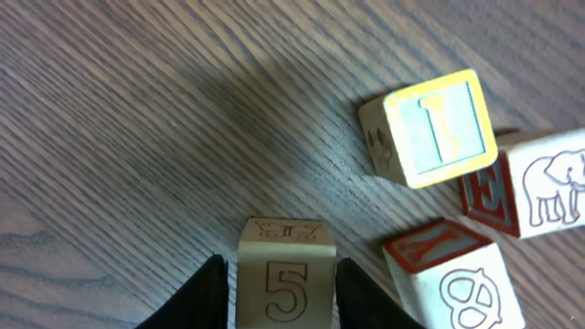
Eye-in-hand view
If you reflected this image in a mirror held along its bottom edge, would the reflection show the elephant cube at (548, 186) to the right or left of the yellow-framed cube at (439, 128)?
right

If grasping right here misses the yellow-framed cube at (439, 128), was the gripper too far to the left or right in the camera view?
left

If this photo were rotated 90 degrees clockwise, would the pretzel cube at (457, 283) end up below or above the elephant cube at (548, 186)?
above

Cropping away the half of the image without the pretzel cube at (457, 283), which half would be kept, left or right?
right

